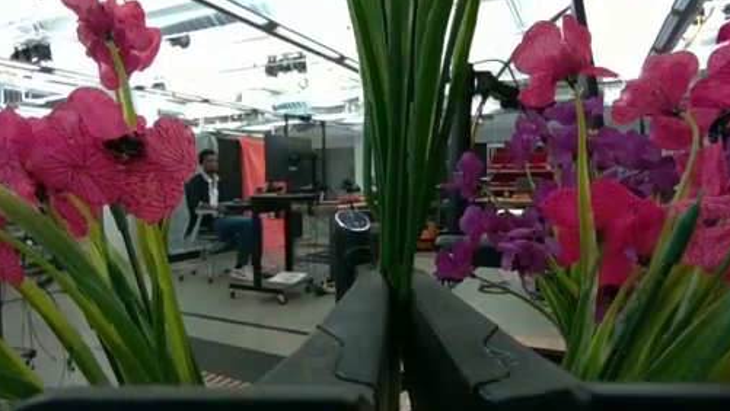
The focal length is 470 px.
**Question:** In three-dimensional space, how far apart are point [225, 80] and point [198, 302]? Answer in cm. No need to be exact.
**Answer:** 220

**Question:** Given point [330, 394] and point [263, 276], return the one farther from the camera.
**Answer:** point [263, 276]

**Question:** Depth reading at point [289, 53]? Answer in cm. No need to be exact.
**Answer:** 466

